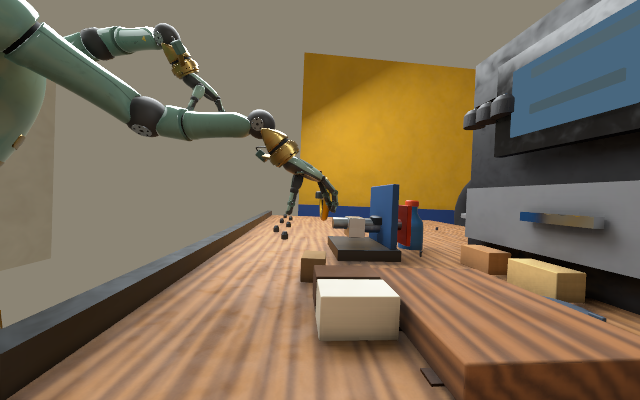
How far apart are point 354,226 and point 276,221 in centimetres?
94.4

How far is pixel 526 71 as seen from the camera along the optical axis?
532 mm

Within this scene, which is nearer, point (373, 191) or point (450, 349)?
point (450, 349)

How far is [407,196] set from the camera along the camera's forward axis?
3272mm

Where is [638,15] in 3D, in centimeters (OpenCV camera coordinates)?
(48.7, -28.2, 35.3)

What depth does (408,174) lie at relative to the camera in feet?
10.724

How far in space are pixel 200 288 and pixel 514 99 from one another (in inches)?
31.87

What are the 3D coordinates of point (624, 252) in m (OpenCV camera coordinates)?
(0.486, 0.084, 0.368)

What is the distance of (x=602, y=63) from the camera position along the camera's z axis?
1.303 feet

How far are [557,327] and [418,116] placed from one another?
3.487 meters

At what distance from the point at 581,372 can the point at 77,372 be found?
1.484 feet

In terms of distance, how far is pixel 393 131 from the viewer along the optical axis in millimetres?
3239

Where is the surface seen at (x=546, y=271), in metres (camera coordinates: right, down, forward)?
(0.428, 0.135, 0.436)

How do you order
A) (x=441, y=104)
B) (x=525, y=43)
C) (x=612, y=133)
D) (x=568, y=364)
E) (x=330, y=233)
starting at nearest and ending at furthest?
(x=568, y=364) → (x=612, y=133) → (x=525, y=43) → (x=330, y=233) → (x=441, y=104)

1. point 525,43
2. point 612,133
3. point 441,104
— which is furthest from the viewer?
point 441,104

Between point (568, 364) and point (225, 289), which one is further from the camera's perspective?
point (225, 289)

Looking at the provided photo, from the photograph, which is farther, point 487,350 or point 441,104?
point 441,104

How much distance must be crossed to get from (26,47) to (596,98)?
870mm

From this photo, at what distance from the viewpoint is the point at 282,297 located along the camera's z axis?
1.296 ft

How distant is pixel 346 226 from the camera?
2.362 feet

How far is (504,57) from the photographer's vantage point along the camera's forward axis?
615 millimetres

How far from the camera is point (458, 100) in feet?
10.898

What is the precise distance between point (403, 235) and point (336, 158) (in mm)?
2542
